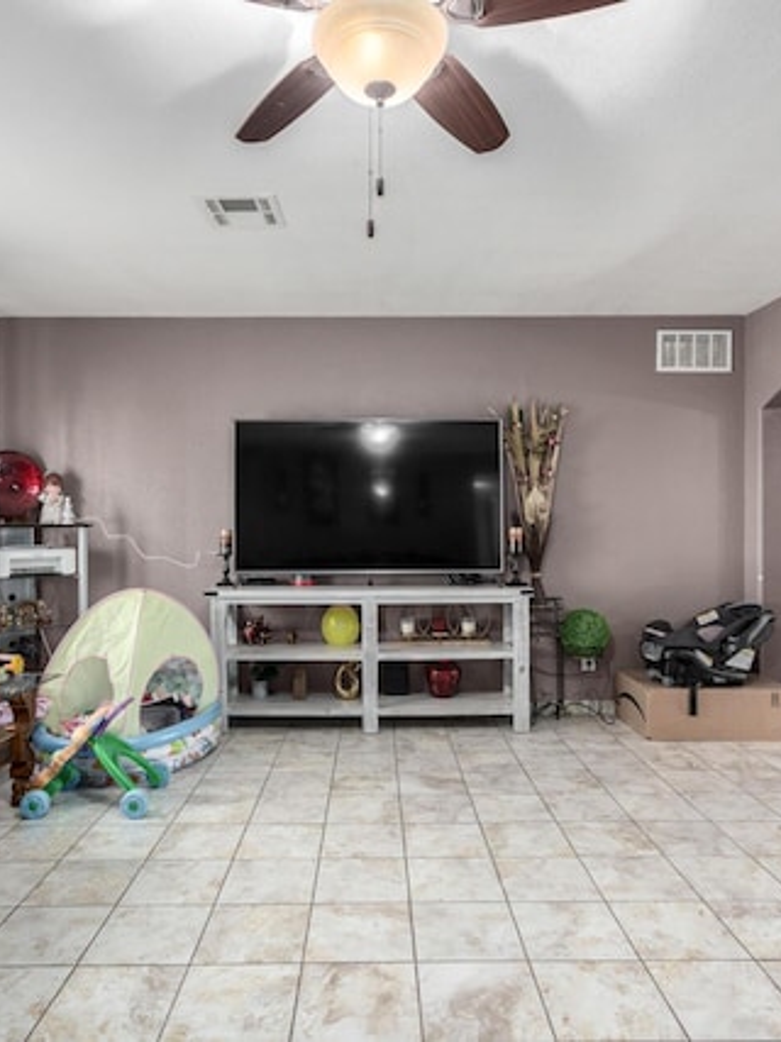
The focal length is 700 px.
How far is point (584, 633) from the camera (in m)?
4.070
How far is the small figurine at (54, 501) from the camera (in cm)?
402.7
